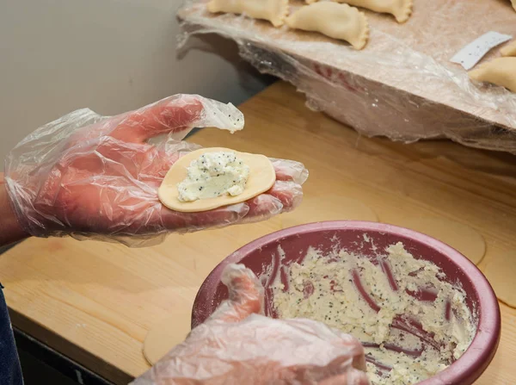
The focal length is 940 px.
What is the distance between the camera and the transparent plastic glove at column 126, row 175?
69.8 cm.
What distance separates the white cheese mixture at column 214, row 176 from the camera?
67.5 cm.
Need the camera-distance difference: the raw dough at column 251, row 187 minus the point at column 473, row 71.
-11.9 cm.
